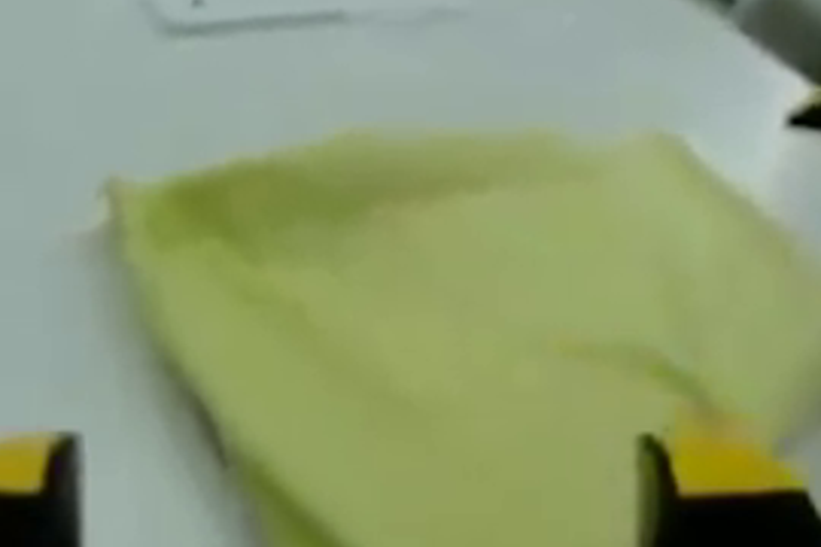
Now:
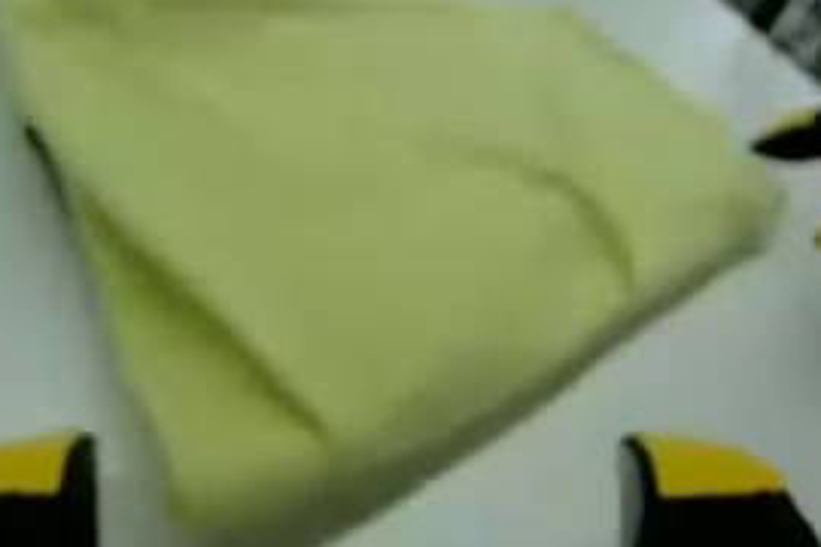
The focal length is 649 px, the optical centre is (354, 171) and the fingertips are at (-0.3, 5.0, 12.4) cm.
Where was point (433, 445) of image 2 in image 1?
out of view
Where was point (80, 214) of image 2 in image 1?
[236, 470]
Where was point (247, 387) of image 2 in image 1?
out of view
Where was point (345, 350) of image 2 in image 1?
out of view
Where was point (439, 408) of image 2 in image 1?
out of view
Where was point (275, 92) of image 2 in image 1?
[401, 305]
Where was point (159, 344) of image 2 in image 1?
out of view
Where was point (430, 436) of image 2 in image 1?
out of view
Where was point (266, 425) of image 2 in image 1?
out of view
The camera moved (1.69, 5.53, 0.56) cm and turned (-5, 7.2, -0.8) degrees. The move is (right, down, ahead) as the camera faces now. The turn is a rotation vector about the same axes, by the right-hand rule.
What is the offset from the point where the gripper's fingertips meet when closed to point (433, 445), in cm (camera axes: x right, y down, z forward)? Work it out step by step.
Match in image 1: out of view, so can't triangulate
Estimated depth ≈ 15.6 cm
Right of the camera ≈ 2.0 cm
Down from the camera ≈ 7.1 cm
Offset = (right, down, depth) − fingertips = (2.0, 7.1, 15.6) − (-0.3, 5.0, 12.4) = (2.3, 2.1, 3.2) cm
If I closed now, would that point be between the fingertips? no
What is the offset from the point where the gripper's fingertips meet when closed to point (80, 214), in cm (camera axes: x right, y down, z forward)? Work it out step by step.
Match in image 1: (236, 470)
Lens distortion: too large to triangulate
Estimated depth ≈ 15.7 cm
Right of the camera ≈ -7.1 cm
Down from the camera ≈ 1.1 cm
Offset = (right, down, depth) − fingertips = (-7.1, 1.1, 15.7) − (-0.3, 5.0, 12.4) = (-6.8, -3.9, 3.3) cm
If I closed now, would that point be between the fingertips? no
